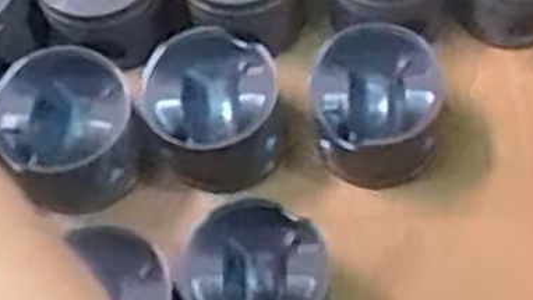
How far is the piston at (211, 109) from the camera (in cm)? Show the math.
Opposite edges: (213, 26), (213, 193)
Physical size ≈ 11.5 cm
Size in the image = 193 − 26 = 167 px
Focal length ≈ 1010 px
Depth = focal length × physical size ÷ size in the image = 1010 × 11.5 ÷ 167 = 69.6 cm
